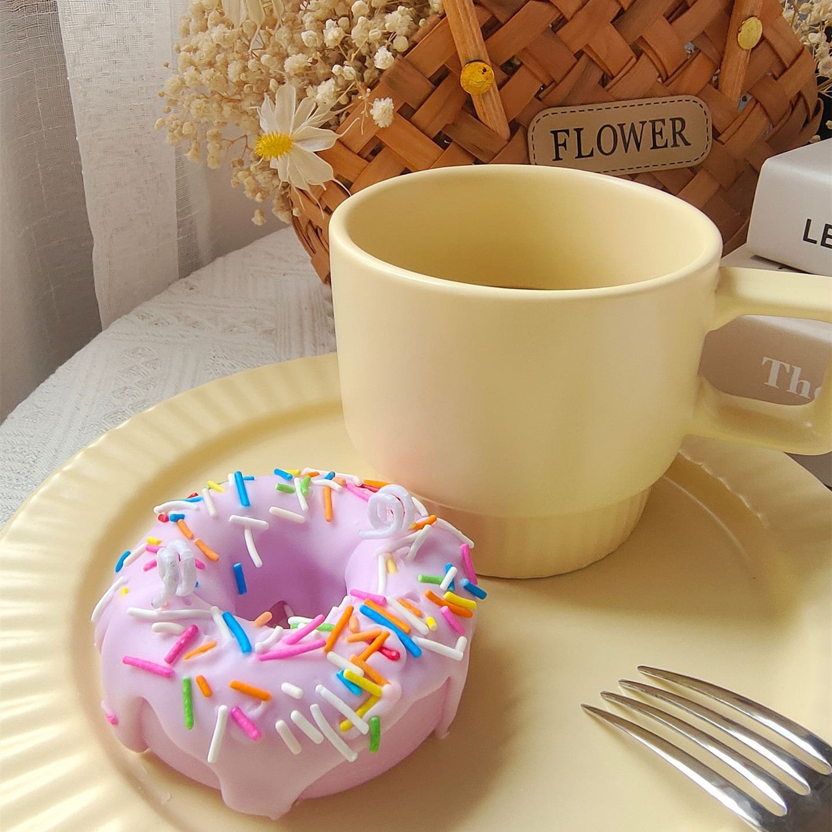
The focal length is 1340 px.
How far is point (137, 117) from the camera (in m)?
0.45
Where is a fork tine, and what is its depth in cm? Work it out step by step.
Pixel: (730, 729)
Opposite edges: (621, 679), (806, 772)
Span in pixels = √((806 - 621)² + (772 - 679)²) = 207 px
True span ≈ 4.2 cm
Distance = focal length × true span / span in pixels = 1340 × 4.2 / 207 = 27.2 cm
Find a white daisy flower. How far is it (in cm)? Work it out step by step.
Pixel: (295, 138)
Opposite edges: (279, 88), (308, 189)
Span in pixels = √((308 - 279)² + (189 - 88)²) = 105 px
True span ≈ 2.8 cm
Distance = focal length × true span / span in pixels = 1340 × 2.8 / 105 = 35.7 cm
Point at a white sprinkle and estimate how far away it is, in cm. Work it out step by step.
Pixel: (166, 613)
Opposite edges: (127, 612), (211, 616)
Span in pixels = √((211 - 127)² + (616 - 612)²) = 84 px
True span ≈ 1.7 cm
Distance = focal length × true span / span in pixels = 1340 × 1.7 / 84 = 27.1 cm
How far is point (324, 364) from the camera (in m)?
0.39
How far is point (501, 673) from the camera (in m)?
0.30
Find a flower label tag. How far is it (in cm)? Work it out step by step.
Pixel: (623, 136)
Opposite edges: (528, 141), (710, 130)
Span in pixels = √((710 - 528)² + (141 - 130)²) = 182 px
True span ≈ 5.2 cm
Distance = focal length × true span / span in pixels = 1340 × 5.2 / 182 = 38.3 cm
